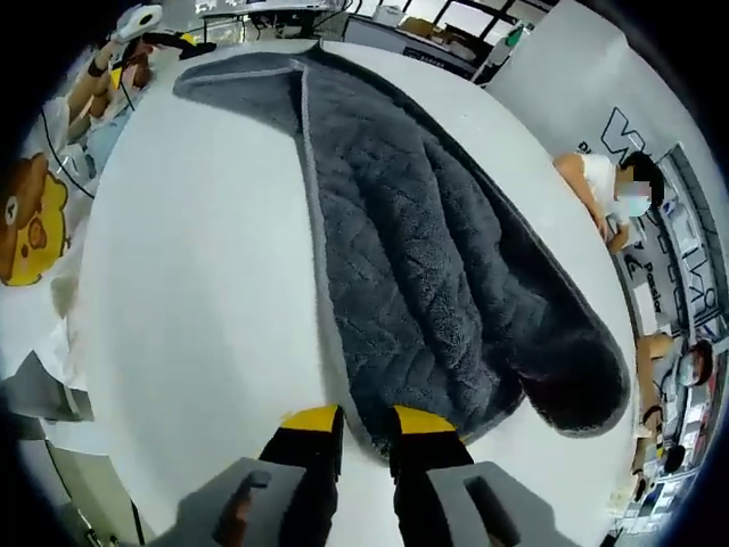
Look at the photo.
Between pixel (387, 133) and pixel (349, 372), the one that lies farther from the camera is pixel (387, 133).
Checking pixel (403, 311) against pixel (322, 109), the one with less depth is pixel (403, 311).
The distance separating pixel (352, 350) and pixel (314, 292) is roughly 4 centimeters.
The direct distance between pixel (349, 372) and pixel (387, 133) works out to 19 centimeters.
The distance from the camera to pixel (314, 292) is 15 centimeters.
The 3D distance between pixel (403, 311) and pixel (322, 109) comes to 21 centimeters.
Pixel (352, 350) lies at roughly 14 centimeters from the camera.
